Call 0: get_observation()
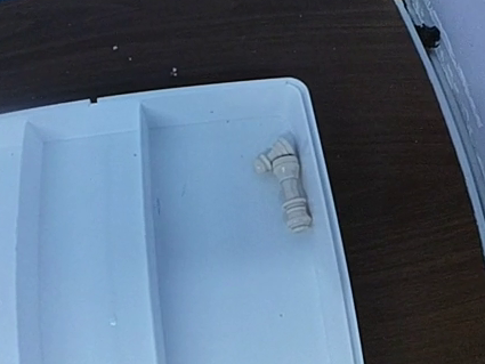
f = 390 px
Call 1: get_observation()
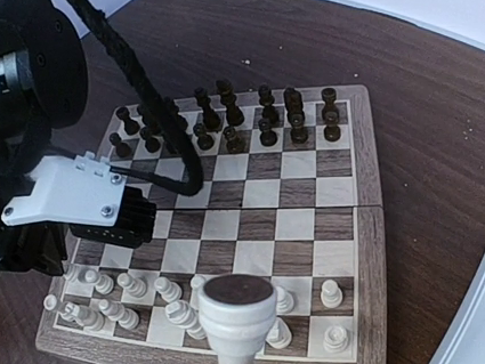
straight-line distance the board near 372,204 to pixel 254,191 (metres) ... 0.10
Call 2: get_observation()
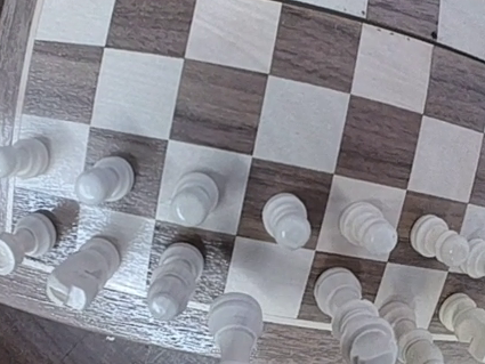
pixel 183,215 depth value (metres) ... 0.12
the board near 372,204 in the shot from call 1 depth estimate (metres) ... 0.30
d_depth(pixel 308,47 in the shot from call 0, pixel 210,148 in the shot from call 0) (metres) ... 0.05
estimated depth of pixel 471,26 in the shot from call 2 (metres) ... 0.13
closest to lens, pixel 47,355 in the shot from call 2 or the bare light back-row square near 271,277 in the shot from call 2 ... bare light back-row square near 271,277 in the shot from call 2
